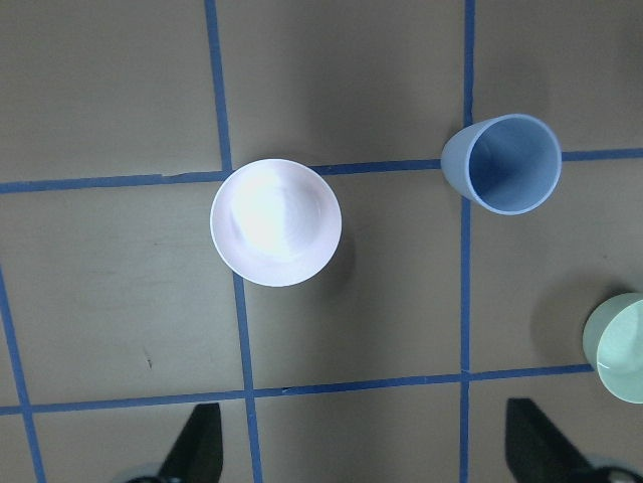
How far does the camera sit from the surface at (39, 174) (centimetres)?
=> Somewhere near 44.3cm.
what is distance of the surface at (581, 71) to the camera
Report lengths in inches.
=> That's 17.5in.
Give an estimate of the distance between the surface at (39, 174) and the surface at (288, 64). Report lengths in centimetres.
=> About 25.6cm.
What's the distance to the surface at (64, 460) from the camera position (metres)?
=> The surface at (64, 460) sits about 0.525m away.
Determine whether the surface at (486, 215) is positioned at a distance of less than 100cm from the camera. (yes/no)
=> Yes
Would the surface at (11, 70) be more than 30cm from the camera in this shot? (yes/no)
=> Yes
